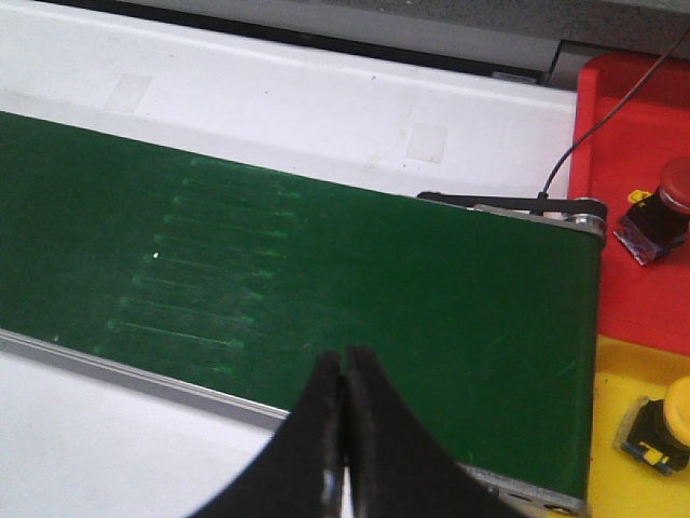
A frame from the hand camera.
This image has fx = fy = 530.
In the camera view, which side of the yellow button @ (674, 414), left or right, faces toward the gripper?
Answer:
left
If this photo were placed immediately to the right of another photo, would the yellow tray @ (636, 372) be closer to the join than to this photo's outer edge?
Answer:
no
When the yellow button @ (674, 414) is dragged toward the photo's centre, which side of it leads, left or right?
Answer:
left
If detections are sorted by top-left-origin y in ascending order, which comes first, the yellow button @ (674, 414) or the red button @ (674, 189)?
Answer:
the red button
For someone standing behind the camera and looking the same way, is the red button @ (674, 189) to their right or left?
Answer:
right
